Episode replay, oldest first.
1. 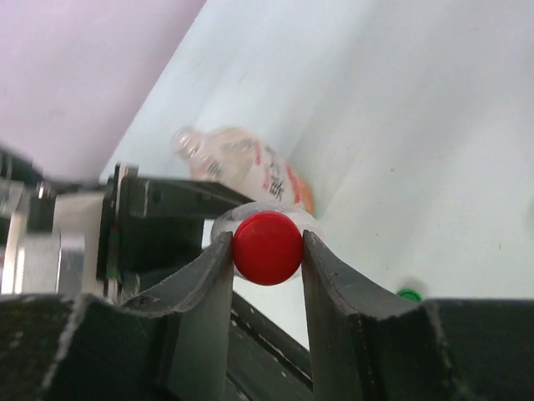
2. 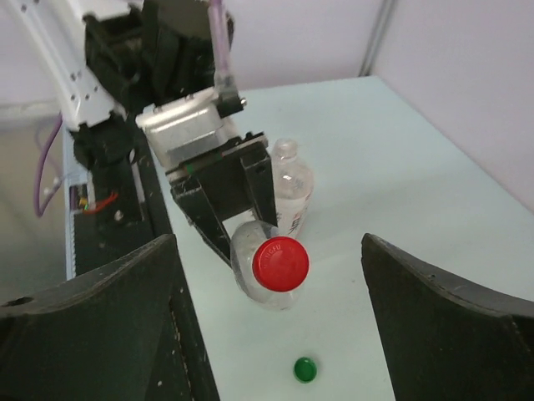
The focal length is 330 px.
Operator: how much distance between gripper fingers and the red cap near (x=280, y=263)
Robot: About 3.5 centimetres.
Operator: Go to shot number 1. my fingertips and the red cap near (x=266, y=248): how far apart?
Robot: Roughly 1.6 centimetres.
